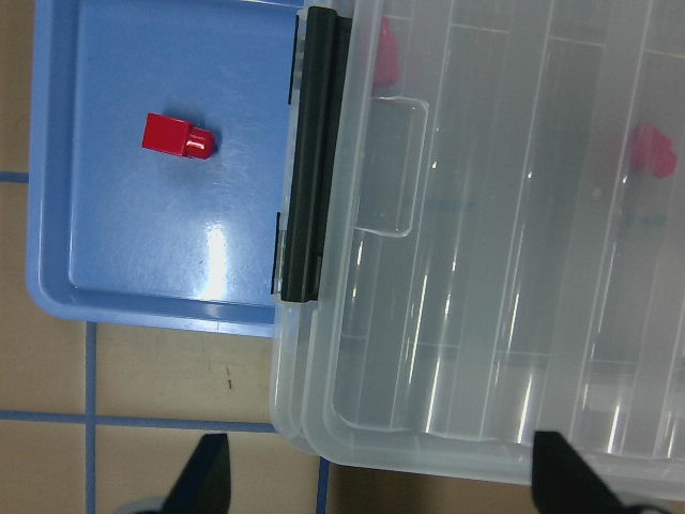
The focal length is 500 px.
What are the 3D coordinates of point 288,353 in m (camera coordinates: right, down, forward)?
(-0.038, 0.063, 0.319)

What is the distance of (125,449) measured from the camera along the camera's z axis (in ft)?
1.65

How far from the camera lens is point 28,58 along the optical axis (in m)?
0.45

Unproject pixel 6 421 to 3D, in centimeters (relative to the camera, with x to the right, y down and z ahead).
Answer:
(-34.1, 16.5, 49.4)

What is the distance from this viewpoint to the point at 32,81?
0.43 metres

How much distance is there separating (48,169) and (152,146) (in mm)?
101

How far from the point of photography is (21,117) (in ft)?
1.51

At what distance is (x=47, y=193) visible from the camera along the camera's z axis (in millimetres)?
446

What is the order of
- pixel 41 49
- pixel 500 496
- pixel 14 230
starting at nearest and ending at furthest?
pixel 41 49, pixel 14 230, pixel 500 496

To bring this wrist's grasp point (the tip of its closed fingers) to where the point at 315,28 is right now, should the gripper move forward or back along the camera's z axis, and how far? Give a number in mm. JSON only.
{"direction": "forward", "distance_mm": 133}

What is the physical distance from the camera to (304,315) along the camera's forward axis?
1.047 feet

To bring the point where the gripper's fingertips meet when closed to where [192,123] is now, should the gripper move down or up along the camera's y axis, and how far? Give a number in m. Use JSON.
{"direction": "up", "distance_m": 0.178}

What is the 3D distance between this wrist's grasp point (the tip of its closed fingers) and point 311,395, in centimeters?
16.2

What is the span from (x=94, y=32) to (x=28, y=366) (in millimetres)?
327

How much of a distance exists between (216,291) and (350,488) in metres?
0.25

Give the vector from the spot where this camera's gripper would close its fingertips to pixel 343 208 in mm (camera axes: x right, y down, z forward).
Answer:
(-14, -89, 148)

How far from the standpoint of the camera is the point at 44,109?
43.5cm

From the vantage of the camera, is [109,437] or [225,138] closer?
[225,138]

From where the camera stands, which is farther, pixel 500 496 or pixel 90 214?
pixel 500 496

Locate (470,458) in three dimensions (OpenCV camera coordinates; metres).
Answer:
(0.081, 0.133, 0.325)

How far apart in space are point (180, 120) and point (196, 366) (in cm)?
23.7

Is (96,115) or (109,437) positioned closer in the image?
(96,115)

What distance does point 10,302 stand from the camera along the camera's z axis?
47.9 cm

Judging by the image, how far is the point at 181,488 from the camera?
113mm

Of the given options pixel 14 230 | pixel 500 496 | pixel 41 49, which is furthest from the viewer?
pixel 500 496

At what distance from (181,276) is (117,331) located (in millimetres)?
84

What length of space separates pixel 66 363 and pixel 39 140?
0.704 ft
